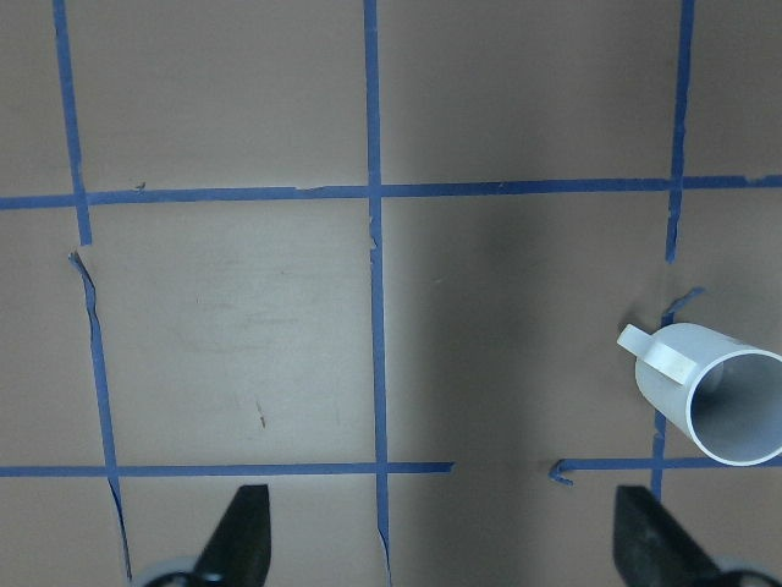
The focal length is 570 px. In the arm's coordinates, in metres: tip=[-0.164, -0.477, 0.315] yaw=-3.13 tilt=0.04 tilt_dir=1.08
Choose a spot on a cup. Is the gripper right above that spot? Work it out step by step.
Cup: pixel (715, 384)
Spot straight below the gripper: (417, 310)
Offset right in the picture: about 0.250 m
Offset up in the picture: about -0.064 m
Picture right, in the arm's axes = (cos(yaw), sin(yaw)) = (cos(-3.13), sin(-3.13)) = (-1.000, -0.012)
Picture up, in the arm's axes = (-sin(yaw), cos(yaw)) = (0.012, -1.000)
Move = offset right * picture right + offset up * picture up = 0.250 * (-1.000, -0.012) + (-0.064) * (0.012, -1.000) = (-0.251, 0.061) m
New position = tip + move = (-0.164, -0.477) + (-0.251, 0.061) = (-0.415, -0.416) m
Length of the move = sqrt((-0.251)^2 + 0.061^2) = 0.258 m
Lined up (within 0.02 m)? 0.258 >= 0.02, so no
